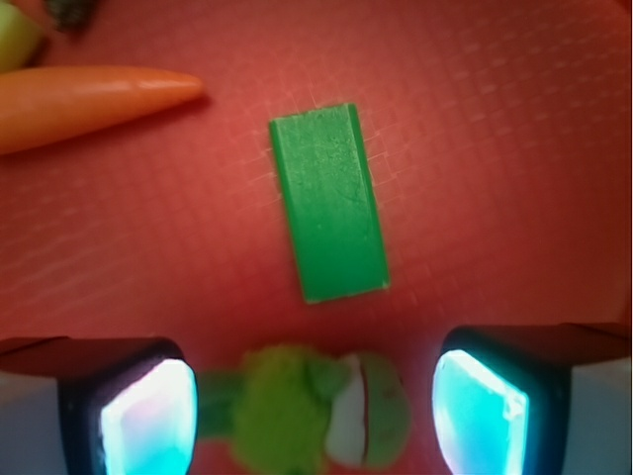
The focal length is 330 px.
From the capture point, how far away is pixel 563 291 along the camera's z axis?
0.118 metres

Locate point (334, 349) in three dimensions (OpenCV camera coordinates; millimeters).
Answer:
(13, 40, 121)

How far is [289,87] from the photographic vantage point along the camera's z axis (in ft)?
0.380

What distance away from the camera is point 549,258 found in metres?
0.117

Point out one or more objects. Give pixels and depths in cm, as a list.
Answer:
- carrot [88,100]: 10.2 cm
- toy [316,411]: 9.3 cm
- green block [326,202]: 10.5 cm

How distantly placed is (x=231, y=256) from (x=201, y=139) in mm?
44

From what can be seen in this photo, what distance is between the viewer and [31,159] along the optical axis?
0.120m

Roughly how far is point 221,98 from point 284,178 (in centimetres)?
4.1

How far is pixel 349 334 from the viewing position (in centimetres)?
12.1

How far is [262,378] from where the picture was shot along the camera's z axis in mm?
95

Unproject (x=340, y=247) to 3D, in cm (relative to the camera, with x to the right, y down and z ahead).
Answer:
(1.3, 0.2, 10.5)

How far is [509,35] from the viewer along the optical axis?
0.112 m

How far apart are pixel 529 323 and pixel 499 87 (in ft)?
0.291

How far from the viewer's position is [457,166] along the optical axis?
11.6 centimetres

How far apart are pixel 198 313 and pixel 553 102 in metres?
0.155
